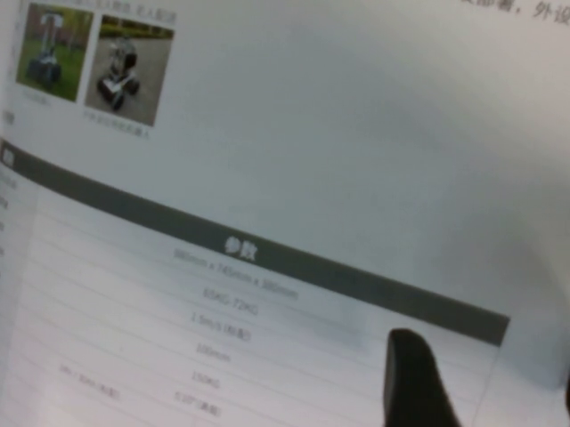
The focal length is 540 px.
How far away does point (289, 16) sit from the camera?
131 millimetres

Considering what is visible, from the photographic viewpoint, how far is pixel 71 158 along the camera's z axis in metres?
0.16

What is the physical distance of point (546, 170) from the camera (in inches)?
4.56

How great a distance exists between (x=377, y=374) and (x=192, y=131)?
0.08m

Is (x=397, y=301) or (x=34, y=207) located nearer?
(x=397, y=301)

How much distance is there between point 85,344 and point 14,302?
30 millimetres

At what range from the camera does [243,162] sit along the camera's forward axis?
0.14 meters

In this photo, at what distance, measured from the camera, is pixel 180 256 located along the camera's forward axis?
145mm

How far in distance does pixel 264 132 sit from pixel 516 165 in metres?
0.06

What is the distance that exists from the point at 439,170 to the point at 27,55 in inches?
4.90

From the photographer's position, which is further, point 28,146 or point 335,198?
point 28,146

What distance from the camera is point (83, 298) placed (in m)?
0.16

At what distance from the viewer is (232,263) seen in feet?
0.46

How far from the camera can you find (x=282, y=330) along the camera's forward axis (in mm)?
137

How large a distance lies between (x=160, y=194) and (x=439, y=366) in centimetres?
8.3

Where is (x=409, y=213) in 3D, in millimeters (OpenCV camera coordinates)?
(29, -3, 126)

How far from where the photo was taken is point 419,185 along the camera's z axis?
124mm

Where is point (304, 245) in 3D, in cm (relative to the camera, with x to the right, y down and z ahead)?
(0.5, 0.5, 13.4)

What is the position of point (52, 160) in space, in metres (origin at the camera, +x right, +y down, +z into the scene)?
(-0.067, -0.019, 0.159)

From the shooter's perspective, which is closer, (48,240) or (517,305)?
(517,305)
